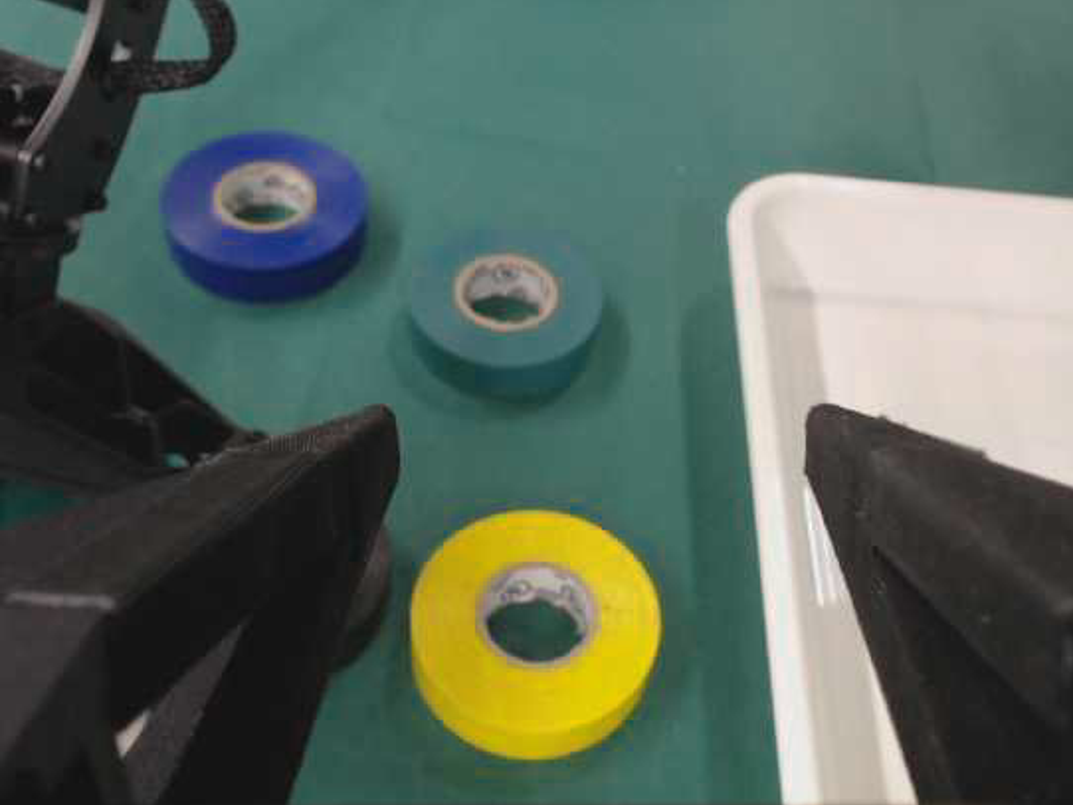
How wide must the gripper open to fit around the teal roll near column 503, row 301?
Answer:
about 6.7cm
